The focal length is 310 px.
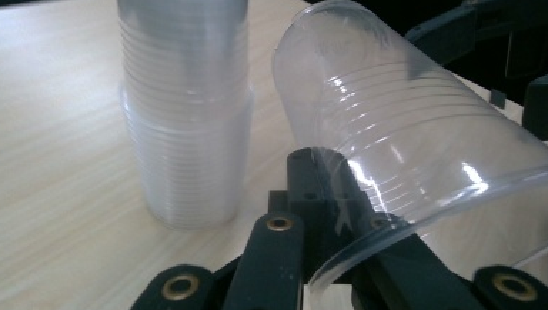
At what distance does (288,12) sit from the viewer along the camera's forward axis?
505mm

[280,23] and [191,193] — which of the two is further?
[280,23]

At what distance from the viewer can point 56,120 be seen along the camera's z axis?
0.872ft

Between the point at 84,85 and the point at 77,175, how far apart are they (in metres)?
0.115

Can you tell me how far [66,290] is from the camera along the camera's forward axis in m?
0.179

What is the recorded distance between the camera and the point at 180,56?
0.131 metres

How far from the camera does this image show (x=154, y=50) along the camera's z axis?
0.129 m

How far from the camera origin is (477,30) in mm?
157

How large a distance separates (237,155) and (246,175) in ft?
0.243

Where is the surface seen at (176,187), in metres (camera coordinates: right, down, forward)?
(-0.057, 0.019, 0.185)

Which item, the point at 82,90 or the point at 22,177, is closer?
the point at 22,177

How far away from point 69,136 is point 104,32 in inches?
7.14

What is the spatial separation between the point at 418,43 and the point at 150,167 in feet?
0.515

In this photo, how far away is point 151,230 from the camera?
0.692 ft

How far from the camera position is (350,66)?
9.8 cm

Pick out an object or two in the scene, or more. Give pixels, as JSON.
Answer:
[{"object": "cup", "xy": [410, 147]}]

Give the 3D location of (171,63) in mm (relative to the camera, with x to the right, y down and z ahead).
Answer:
(-43, -39, 132)

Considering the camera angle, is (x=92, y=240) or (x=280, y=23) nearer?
(x=92, y=240)
